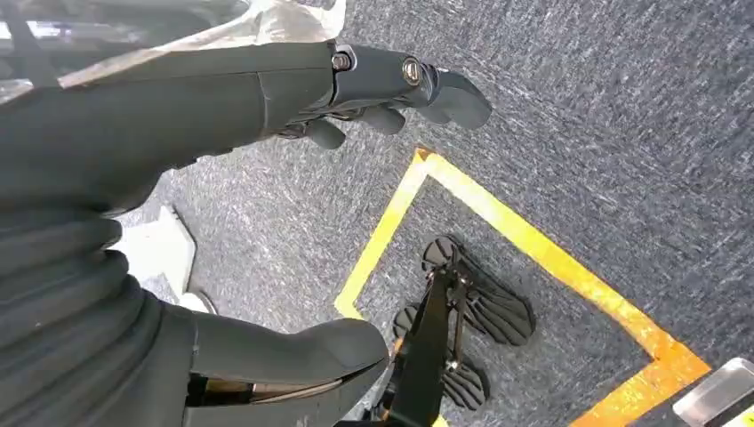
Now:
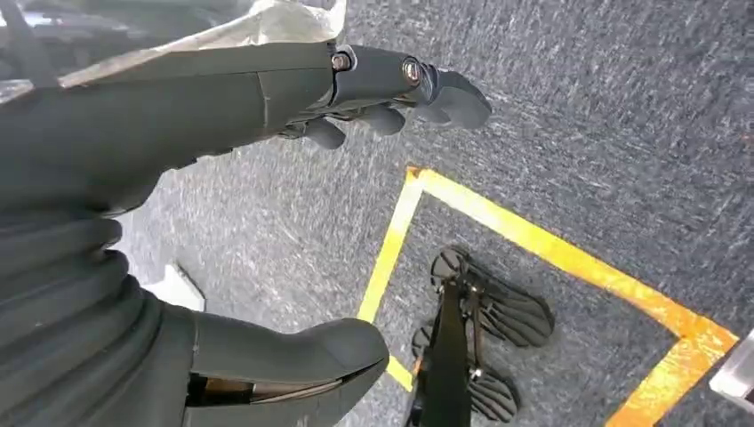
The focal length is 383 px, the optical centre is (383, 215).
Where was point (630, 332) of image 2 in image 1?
[608, 346]
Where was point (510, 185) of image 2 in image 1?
[516, 184]
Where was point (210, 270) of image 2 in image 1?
[204, 218]
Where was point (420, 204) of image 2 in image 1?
[423, 187]
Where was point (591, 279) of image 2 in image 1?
[579, 290]
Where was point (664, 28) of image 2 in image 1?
[705, 49]
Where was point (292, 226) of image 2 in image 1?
[291, 188]
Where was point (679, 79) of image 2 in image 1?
[708, 105]
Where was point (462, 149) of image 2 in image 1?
[475, 139]
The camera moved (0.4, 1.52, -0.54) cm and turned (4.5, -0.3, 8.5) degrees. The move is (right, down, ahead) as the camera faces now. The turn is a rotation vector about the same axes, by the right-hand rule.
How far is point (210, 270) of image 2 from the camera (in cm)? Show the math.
Same point in image 1: (204, 218)
Lens distortion: small
With the camera's turn undone = (204, 218) rotated by (-4.5, 0.3, -8.5) degrees = (210, 274)
Parallax in y = 274 - 270 = 4 px, too small to triangulate
Estimated depth ≈ 139.5 cm
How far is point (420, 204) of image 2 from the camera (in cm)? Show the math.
Same point in image 1: (423, 187)
Lens distortion: small
With the camera's turn undone = (423, 187) rotated by (-4.5, 0.3, -8.5) degrees = (423, 211)
Parallax in y = 211 - 204 = 7 px, too small to triangulate
Estimated depth ≈ 72.8 cm
